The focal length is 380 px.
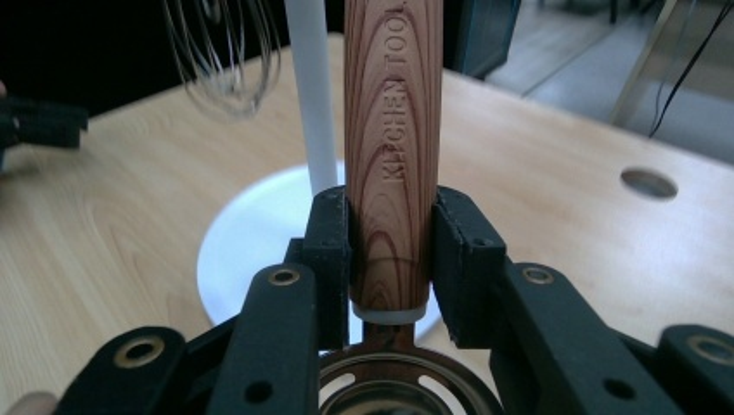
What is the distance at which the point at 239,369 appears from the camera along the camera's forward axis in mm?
50

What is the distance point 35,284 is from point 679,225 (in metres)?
0.535

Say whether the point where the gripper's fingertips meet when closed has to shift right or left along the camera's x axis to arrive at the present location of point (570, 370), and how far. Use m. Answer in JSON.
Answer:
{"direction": "right", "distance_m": 0.017}

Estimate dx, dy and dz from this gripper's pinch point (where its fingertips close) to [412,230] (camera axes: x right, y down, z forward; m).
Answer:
(0.002, -0.001, -0.026)

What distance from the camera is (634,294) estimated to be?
0.277 m

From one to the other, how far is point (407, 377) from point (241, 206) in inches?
11.12

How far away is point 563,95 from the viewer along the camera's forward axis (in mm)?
1870

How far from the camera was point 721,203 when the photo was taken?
349 mm

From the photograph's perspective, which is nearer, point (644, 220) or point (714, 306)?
point (714, 306)

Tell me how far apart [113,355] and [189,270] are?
26.6cm

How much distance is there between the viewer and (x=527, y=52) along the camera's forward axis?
2.276m

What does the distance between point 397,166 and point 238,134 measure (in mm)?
399

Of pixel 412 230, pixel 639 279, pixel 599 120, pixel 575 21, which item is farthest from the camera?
pixel 575 21

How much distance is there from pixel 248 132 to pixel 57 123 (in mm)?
180

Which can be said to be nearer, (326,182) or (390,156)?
(390,156)

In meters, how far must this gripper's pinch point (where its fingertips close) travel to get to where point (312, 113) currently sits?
0.123

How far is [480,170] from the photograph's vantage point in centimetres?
38.7

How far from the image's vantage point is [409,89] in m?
0.081

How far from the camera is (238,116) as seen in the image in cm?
47.1

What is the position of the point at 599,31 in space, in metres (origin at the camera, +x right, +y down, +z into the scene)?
(1.566, -1.176, 2.501)

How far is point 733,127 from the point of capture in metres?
1.670

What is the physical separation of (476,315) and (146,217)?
0.350m

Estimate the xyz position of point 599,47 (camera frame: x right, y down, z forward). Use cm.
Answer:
(144.4, -98.8, 230.6)

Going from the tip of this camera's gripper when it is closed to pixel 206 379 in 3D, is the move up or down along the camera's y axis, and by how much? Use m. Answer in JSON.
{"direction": "down", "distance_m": 0.022}

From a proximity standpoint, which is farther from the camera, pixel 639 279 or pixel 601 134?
pixel 601 134

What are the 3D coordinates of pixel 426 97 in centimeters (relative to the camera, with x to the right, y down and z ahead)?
(1.3, -2.4, 8.3)

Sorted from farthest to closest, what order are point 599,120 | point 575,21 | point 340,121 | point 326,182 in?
point 575,21
point 599,120
point 340,121
point 326,182
